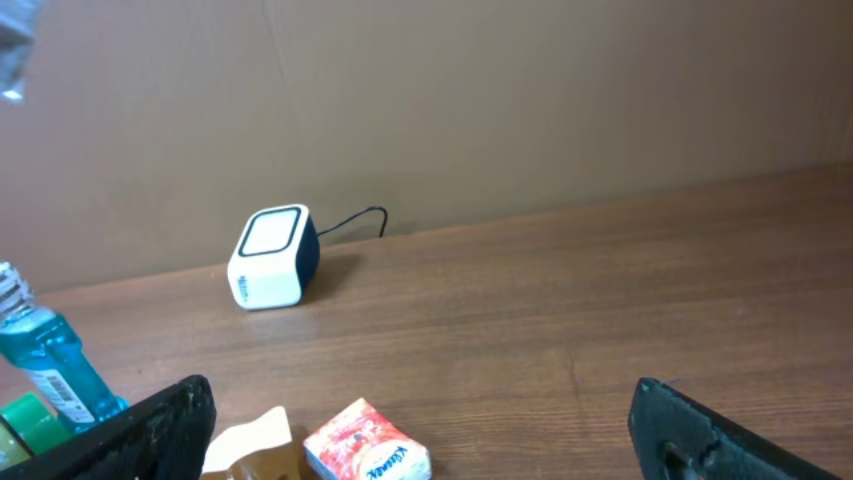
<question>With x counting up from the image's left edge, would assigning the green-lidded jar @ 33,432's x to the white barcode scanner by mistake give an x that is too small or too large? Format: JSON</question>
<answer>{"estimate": "too small"}</answer>
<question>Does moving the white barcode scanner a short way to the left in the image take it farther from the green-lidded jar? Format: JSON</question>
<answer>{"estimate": "no"}</answer>
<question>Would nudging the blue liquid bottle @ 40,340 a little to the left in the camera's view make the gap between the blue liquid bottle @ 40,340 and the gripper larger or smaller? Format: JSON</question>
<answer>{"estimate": "larger"}</answer>
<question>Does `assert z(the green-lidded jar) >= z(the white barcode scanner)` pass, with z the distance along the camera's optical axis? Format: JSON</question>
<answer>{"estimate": "no"}</answer>
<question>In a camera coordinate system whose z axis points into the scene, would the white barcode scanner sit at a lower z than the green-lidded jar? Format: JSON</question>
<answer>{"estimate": "no"}</answer>
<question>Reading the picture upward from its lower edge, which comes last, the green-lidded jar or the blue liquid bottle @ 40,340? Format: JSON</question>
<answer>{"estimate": "the blue liquid bottle"}</answer>
